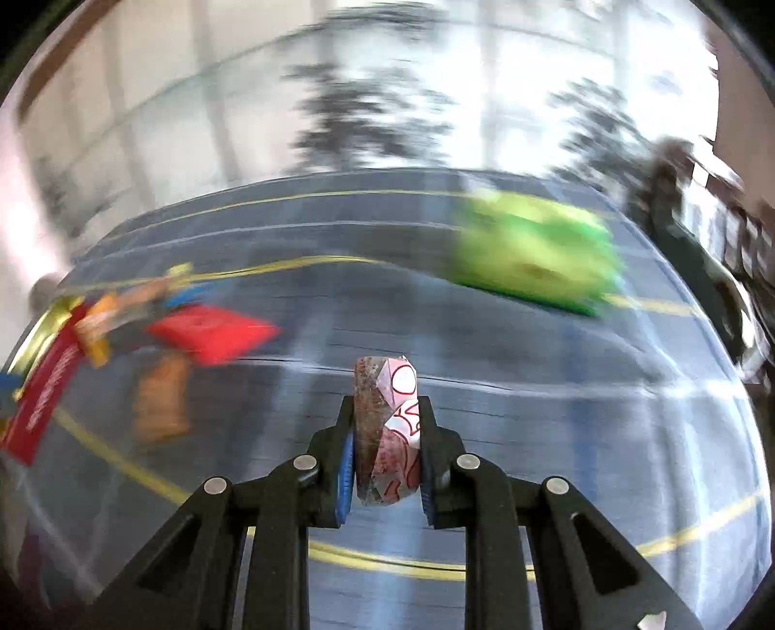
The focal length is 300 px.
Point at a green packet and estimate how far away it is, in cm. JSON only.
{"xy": [533, 252], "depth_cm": 19.6}
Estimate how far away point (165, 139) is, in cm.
77.7
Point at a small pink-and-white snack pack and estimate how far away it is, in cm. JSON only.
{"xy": [388, 427], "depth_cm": 9.4}
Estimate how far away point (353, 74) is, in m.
0.66
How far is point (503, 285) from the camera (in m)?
0.22
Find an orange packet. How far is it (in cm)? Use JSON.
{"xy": [162, 402], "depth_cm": 18.4}
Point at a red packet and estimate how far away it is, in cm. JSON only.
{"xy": [213, 332], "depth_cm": 21.4}
